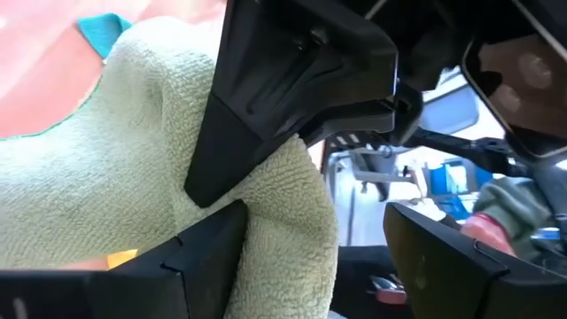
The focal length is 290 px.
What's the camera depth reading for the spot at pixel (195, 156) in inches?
3.6 inches

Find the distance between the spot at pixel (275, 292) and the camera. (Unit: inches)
3.5 inches

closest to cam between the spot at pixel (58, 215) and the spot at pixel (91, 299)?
the spot at pixel (91, 299)

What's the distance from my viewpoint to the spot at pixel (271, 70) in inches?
3.2 inches

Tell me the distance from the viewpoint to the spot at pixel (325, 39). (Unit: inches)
2.9 inches

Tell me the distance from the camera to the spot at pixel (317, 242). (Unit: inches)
3.5 inches

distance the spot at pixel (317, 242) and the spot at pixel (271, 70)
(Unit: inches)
2.1 inches

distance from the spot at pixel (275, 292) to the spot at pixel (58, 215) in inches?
3.0 inches

